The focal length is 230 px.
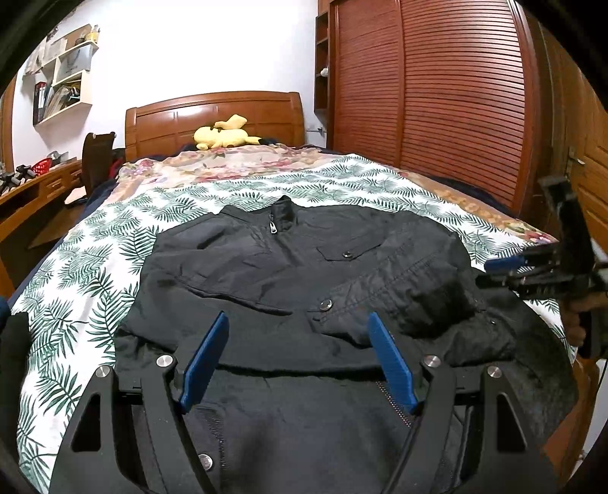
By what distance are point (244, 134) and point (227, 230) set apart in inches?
48.18

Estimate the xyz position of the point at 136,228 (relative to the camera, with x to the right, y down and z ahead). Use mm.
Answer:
(-340, -57, 403)

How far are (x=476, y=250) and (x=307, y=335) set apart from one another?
0.400m

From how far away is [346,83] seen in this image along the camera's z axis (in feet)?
3.819

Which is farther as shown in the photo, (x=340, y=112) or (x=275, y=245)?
(x=340, y=112)

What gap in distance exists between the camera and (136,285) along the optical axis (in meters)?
0.281

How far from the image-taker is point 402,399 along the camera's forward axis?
63mm

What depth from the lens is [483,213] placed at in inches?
19.59

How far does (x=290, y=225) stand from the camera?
44.2 cm

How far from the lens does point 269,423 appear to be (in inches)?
5.39

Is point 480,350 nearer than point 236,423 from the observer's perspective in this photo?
No

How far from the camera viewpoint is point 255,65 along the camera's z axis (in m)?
1.307

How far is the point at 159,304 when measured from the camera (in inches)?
8.75

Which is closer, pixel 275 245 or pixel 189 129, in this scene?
pixel 275 245

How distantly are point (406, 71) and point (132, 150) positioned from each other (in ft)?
5.566

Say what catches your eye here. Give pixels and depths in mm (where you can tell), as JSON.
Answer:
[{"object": "bed", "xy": [76, 274]}, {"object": "glossy wooden headboard", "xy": [213, 114], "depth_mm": 1325}, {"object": "slatted wooden wardrobe", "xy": [437, 95], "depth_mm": 673}, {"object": "yellow plush toy", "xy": [224, 133], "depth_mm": 1292}, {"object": "black jacket", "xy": [304, 274], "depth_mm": 305}, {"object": "floral quilt", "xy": [213, 167]}]

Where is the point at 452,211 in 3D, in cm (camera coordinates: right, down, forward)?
(41.7, -12.1, 53.7)

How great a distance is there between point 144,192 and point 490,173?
3.983ft
